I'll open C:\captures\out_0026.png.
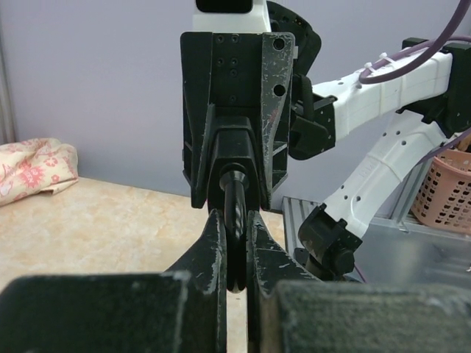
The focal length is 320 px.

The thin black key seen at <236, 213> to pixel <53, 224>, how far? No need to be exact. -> Roughly 592 mm
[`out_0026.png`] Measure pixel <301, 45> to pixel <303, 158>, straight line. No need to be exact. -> Roughly 117 mm
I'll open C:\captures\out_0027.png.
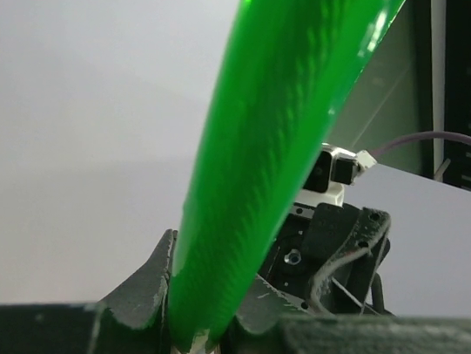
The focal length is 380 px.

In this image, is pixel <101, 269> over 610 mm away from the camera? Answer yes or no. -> Yes
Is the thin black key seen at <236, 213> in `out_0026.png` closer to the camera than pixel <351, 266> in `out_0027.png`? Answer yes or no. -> Yes
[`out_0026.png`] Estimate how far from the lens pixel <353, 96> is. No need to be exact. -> Roughly 360 mm
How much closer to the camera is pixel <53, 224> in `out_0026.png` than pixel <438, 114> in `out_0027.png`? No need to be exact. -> 1774 mm
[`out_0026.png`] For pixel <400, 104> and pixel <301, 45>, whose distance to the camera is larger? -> Pixel <400, 104>
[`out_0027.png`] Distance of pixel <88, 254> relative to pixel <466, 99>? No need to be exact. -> Roughly 2356 mm
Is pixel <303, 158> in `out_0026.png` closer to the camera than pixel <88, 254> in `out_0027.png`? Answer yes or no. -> Yes
